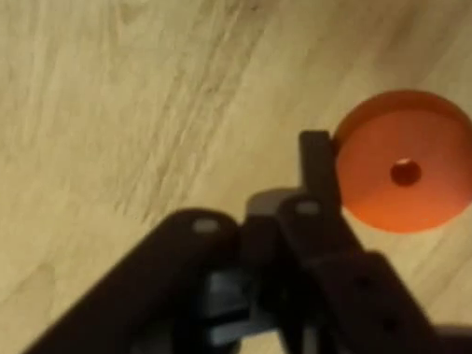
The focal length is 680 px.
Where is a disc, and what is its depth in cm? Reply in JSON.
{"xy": [407, 203], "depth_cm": 16.4}
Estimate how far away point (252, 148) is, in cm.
21.4
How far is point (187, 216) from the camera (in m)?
0.119
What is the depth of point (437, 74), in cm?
19.8
